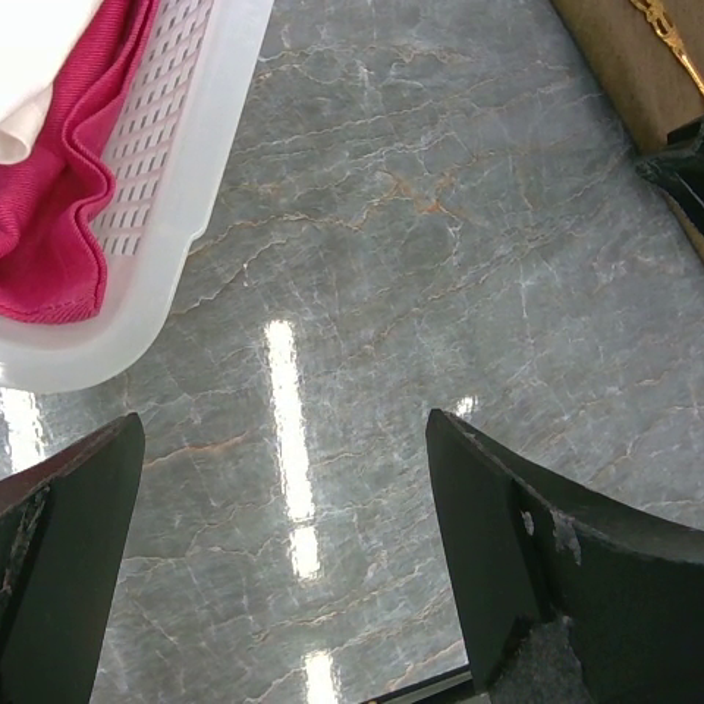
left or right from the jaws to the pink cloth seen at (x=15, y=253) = left
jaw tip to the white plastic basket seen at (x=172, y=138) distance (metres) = 0.11
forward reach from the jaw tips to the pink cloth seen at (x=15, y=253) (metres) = 0.10
